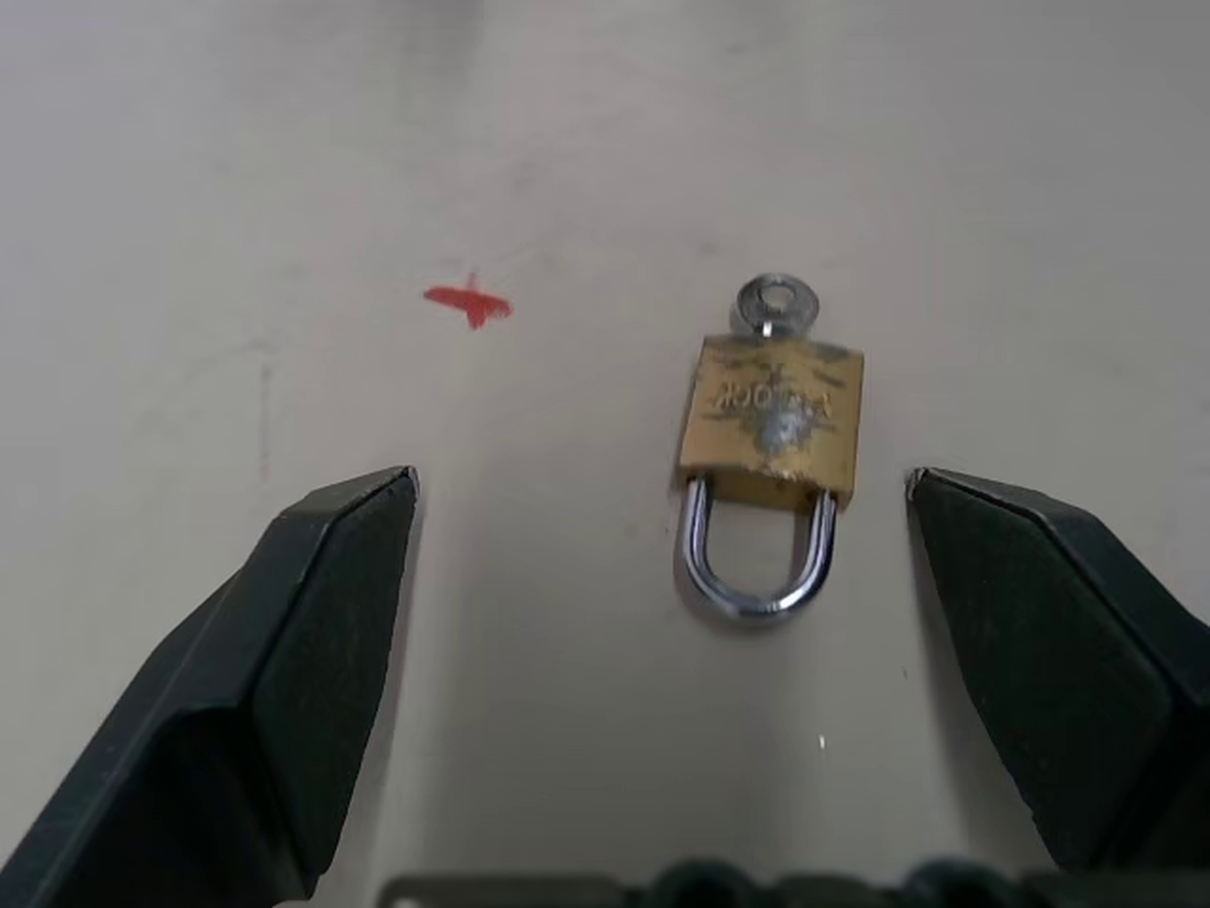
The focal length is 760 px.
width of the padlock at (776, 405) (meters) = 0.02
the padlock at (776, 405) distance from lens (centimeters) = 10
